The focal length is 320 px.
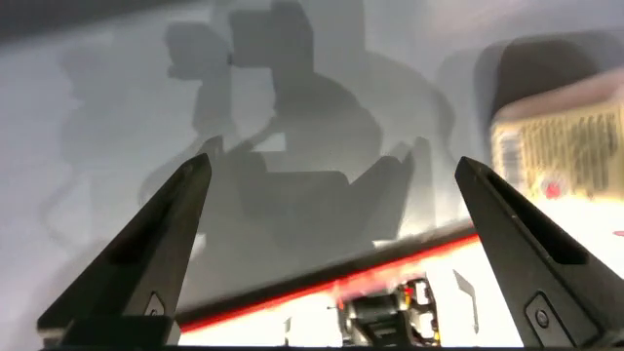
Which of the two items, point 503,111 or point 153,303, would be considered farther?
point 503,111

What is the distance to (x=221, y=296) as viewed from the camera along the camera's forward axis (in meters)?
0.150

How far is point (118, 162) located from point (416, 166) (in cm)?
14.0

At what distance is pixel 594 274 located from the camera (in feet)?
0.252

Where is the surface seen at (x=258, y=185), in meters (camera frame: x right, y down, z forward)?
(-0.024, 0.002, 0.151)

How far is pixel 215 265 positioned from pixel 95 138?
0.260 feet

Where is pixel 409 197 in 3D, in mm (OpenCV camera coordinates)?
(49, 7, 158)

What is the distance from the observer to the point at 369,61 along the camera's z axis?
0.157m

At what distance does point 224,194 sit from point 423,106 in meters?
0.106

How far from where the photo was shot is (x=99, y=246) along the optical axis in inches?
5.69

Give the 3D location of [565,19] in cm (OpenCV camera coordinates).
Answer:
(13.0, -8.3, 16.2)

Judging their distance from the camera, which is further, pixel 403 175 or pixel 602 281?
pixel 403 175

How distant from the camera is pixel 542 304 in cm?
8.3

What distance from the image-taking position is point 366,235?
156mm

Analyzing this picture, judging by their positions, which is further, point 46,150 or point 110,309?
point 46,150

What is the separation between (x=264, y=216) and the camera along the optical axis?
0.152 meters

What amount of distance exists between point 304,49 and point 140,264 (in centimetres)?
11.9

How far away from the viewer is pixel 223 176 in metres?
0.150

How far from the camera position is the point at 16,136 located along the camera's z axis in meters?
0.142

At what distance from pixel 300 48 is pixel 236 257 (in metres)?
0.104

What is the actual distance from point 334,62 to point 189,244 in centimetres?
10.6
